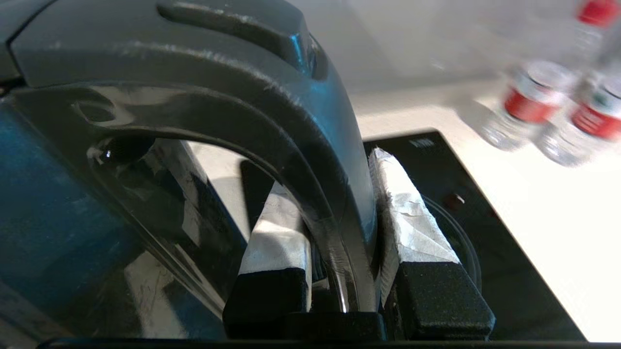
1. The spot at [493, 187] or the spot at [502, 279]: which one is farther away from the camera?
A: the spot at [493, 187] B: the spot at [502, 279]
A
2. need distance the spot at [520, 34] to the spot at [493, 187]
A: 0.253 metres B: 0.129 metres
A
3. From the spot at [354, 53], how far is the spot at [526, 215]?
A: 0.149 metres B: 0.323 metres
B
